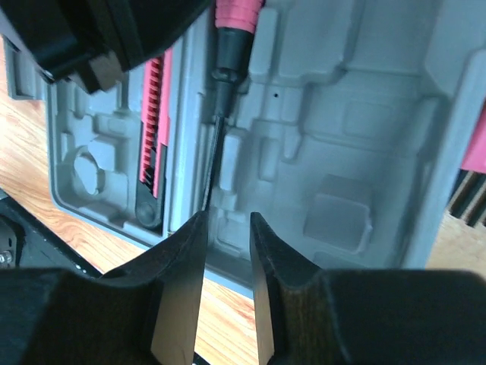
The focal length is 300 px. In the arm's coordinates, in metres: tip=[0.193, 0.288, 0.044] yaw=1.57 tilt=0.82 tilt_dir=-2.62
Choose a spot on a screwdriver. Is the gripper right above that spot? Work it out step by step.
Screwdriver: at (237, 15)
Going straight down, the gripper lands at: (245, 210)
Offset right in the picture ≈ 0.003 m
Offset up in the picture ≈ 0.096 m
Picture right, in the arm's axes = (cos(yaw), sin(yaw)) = (cos(1.57), sin(1.57)) = (0.001, 1.000)
Picture up, in the arm's axes = (-sin(yaw), cos(yaw)) = (-1.000, 0.001)
Move = offset right × picture right + offset up × picture up = 0.003 × (0.001, 1.000) + 0.096 × (-1.000, 0.001) = (-0.096, 0.003) m
Goal = tip + move = (0.193, 0.288) + (-0.096, 0.003) = (0.097, 0.291) m
Length of the move = √((-0.096)² + 0.003²) = 0.096 m
Lined up (within 0.02 m)? 0.096 ≥ 0.02, so no
